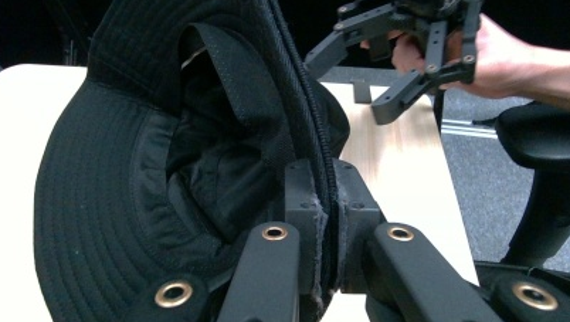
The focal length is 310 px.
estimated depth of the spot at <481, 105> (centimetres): 143.0
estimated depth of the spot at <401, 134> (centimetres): 34.1
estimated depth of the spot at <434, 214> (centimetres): 26.8
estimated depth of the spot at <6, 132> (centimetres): 35.8
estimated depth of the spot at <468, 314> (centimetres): 4.7
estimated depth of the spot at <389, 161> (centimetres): 31.4
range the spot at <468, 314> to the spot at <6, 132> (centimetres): 47.3
